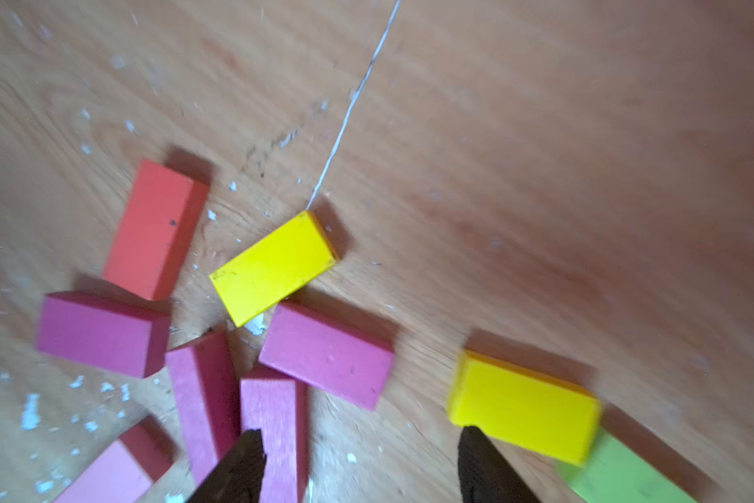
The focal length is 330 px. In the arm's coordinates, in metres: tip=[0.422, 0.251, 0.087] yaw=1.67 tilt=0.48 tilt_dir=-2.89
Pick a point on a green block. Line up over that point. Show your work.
Green block: pixel (642, 490)
Where the gripper would land: (375, 379)
Gap right in the picture ≈ 0.118 m
Gap up in the picture ≈ -0.042 m
Picture right, in the arm's axes = (cos(yaw), sin(yaw)) = (cos(1.67), sin(1.67)) = (-0.099, 0.995)
Picture up, in the arm's axes = (-sin(yaw), cos(yaw)) = (-0.995, -0.099)
Move = gap right × picture right + gap up × picture up = 0.118 × (-0.099, 0.995) + (-0.042) × (-0.995, -0.099) = (0.030, 0.122) m
Target = tip + move = (0.422, 0.251) + (0.030, 0.122) = (0.452, 0.373) m
Length of the move = √(0.030² + 0.122²) = 0.126 m
Lined up already (within 0.02 m)? 0.126 ≥ 0.02, so no
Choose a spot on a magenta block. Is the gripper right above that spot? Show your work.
Magenta block: pixel (274, 430)
Where the gripper would land: (375, 379)
Gap right in the picture ≈ -0.050 m
Gap up in the picture ≈ -0.026 m
Picture right, in the arm's axes = (cos(yaw), sin(yaw)) = (cos(1.67), sin(1.67)) = (-0.099, 0.995)
Picture up, in the arm's axes = (-sin(yaw), cos(yaw)) = (-0.995, -0.099)
Move = gap right × picture right + gap up × picture up = -0.050 × (-0.099, 0.995) + (-0.026) × (-0.995, -0.099) = (0.031, -0.047) m
Target = tip + move = (0.422, 0.251) + (0.031, -0.047) = (0.453, 0.204) m
Length of the move = √(0.031² + (-0.047)²) = 0.056 m
Lined up (within 0.02 m)? 0.056 ≥ 0.02, so no
